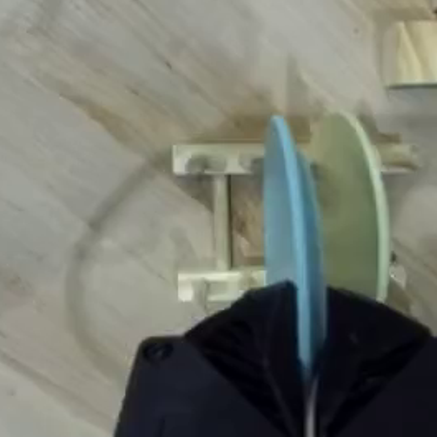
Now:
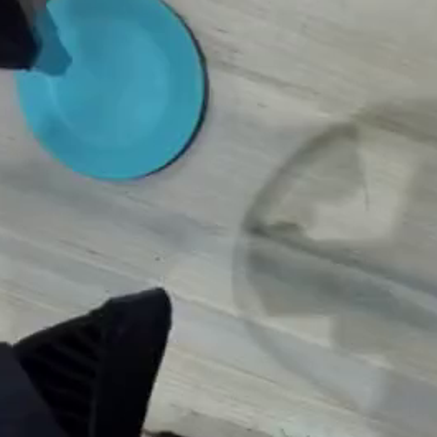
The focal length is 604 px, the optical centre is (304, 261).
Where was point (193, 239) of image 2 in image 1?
out of view
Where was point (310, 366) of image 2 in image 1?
out of view
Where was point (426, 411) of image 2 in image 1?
out of view
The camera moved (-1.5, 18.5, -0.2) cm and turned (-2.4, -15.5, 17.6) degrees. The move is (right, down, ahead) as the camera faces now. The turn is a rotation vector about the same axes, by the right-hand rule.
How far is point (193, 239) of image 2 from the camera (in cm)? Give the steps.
Match in image 1: out of view, so can't triangulate
Estimated depth ≈ 39.0 cm
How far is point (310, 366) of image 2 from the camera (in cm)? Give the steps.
Match in image 1: out of view, so can't triangulate
Estimated depth ≈ 40.4 cm
